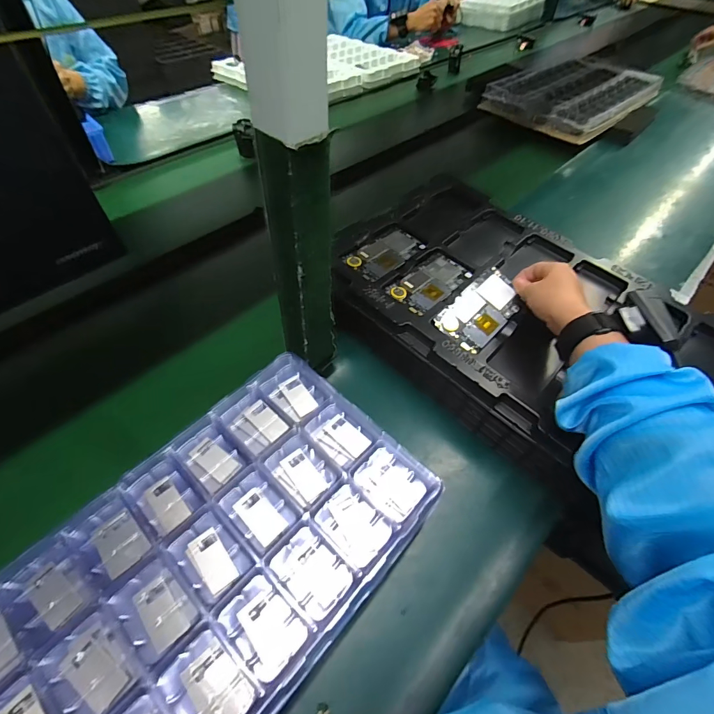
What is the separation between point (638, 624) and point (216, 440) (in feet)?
1.090

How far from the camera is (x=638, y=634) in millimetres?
229

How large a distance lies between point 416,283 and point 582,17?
219.9 centimetres

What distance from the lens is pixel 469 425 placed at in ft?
1.590

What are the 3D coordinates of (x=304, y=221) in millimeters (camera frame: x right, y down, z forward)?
(-44, -114, 323)

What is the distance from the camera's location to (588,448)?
344mm

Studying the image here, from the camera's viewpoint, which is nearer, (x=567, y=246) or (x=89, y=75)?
(x=567, y=246)

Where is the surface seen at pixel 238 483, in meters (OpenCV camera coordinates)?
(-0.102, 0.108, 0.330)

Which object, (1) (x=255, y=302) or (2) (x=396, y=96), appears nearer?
(1) (x=255, y=302)

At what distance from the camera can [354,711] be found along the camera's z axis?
327 mm

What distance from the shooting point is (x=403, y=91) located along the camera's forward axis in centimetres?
125.7

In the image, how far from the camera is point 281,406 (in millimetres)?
378

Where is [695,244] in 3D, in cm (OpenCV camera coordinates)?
(68.9, -22.8, 78.3)

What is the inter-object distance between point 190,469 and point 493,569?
316mm

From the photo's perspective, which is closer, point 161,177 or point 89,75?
point 161,177

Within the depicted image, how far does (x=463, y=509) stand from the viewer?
0.431 meters

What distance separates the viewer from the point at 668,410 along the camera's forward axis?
0.972 feet

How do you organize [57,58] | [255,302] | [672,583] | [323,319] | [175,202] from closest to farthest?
[672,583], [323,319], [255,302], [175,202], [57,58]

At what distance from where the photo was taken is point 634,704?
18.6 centimetres

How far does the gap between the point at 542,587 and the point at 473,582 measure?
2.005 ft

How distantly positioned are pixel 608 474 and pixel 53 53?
1.433 meters

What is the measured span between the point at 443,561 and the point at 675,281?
2.179ft

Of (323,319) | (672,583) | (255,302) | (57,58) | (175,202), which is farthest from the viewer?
(57,58)
